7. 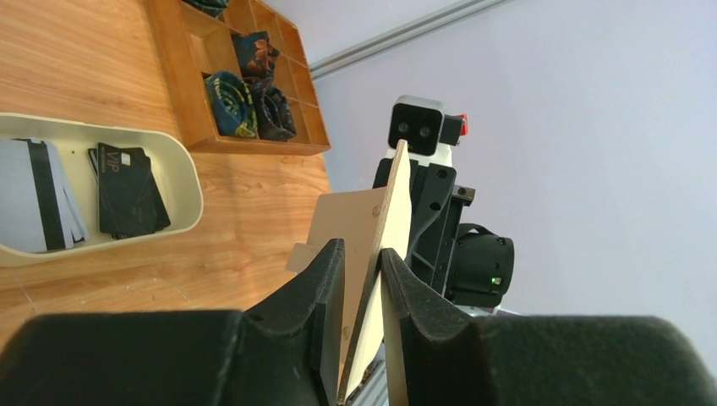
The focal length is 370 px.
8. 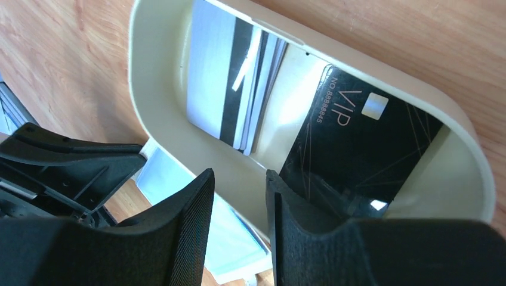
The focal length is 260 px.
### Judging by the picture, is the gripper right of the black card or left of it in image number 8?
left

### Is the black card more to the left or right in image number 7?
left

